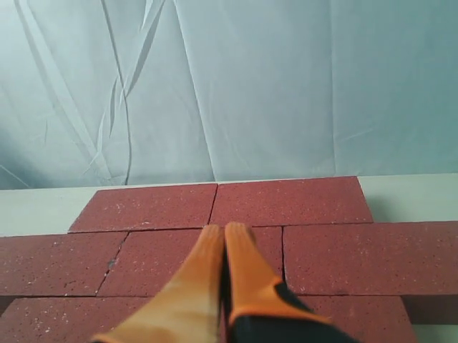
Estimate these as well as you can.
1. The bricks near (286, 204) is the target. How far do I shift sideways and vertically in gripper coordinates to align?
9.7 cm right, then 19.3 cm down
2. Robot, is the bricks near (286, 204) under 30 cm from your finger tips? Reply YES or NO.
NO
